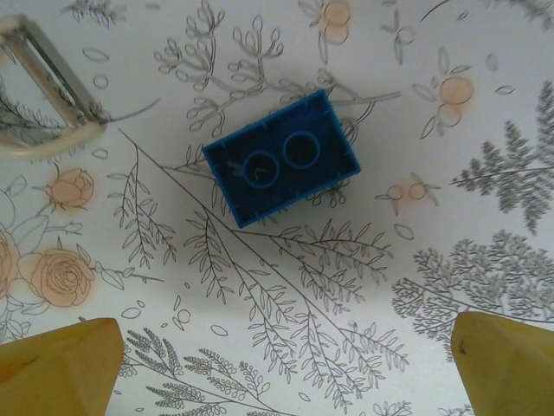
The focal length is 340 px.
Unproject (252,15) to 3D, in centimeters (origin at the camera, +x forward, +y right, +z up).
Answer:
(13.9, -1.1, 8.0)

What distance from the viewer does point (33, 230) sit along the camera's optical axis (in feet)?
0.485

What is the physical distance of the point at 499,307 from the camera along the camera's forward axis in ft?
0.461

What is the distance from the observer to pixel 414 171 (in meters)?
0.139

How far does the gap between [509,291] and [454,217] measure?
39mm

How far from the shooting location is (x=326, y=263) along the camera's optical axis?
14.2 cm

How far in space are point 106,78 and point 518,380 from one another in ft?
0.556

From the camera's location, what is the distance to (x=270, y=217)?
143mm

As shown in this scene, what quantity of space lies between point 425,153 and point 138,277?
0.436 ft

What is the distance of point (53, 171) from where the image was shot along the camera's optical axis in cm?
14.6

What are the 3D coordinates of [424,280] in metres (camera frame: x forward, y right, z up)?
(0.141, 0.061, -0.030)

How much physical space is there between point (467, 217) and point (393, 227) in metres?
0.031

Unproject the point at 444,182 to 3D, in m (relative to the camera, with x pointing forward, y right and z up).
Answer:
(0.139, 0.068, 0.011)

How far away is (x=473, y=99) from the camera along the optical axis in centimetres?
13.7

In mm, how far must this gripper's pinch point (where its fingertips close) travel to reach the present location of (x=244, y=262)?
54

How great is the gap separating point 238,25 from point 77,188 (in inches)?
3.86

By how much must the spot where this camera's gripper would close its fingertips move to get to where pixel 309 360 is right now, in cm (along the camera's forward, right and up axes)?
(5.1, 1.1, -3.1)

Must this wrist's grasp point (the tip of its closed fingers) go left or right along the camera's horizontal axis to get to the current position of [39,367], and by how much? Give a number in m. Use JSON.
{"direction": "left", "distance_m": 0.050}

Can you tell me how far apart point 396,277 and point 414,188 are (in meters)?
0.038

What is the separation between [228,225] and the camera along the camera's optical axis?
0.472 ft

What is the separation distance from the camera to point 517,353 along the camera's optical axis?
0.068 metres

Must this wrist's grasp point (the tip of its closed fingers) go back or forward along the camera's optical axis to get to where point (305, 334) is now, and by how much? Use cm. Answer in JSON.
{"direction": "forward", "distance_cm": 5.1}
